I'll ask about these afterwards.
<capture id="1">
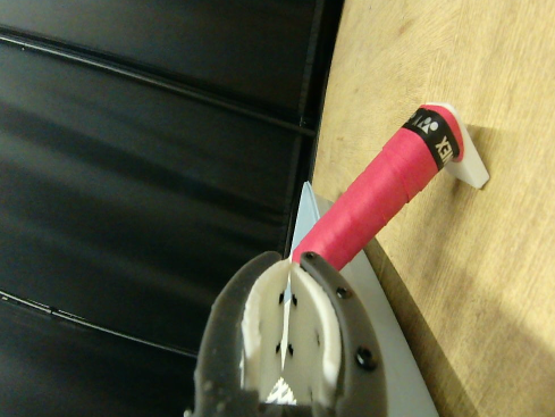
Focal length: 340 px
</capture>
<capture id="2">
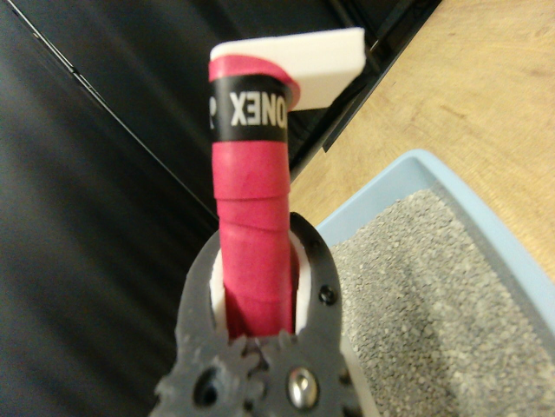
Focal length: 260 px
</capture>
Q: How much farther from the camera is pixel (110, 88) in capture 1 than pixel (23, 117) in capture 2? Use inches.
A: 6.9
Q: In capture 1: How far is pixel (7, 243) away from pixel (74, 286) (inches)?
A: 7.0
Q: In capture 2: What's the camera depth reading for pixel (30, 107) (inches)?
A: 23.1
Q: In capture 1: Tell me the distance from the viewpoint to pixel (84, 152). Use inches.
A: 30.5
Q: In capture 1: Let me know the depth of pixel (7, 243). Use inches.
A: 30.9
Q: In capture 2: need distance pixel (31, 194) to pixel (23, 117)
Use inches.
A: 6.9
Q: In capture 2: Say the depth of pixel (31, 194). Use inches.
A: 22.9
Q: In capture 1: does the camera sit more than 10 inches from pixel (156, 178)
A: yes
